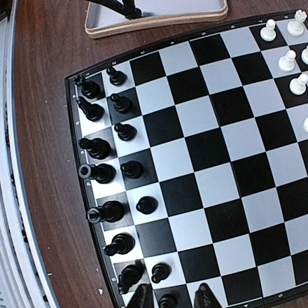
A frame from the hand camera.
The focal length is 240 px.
To aim straight at the black pawn seen at (x=167, y=305), how far up or down in the gripper's own frame should the gripper travel (metres)? Answer in a sentence.
Offset is 0.102 m down.
The black pawn seen at (x=167, y=305) sideways from the fingers: how far (metres)? Tell me briefly.
Maybe 0.004 m to the left.
how far do I still have to push forward to be even with the black pawn seen at (x=167, y=305)
(in metres) Tell me briefly.
Around 0.060 m to go.
